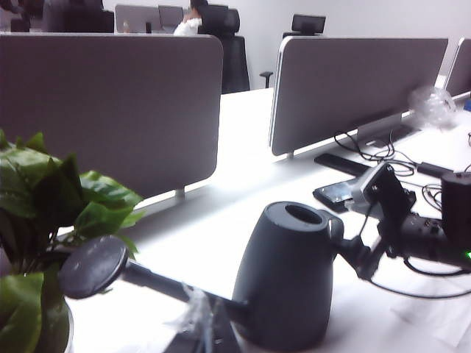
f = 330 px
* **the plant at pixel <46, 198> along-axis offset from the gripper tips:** 19.5 centimetres.
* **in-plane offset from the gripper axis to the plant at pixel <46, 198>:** Left 17.2 centimetres; down 8.7 centimetres.
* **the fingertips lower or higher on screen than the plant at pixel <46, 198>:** Lower.
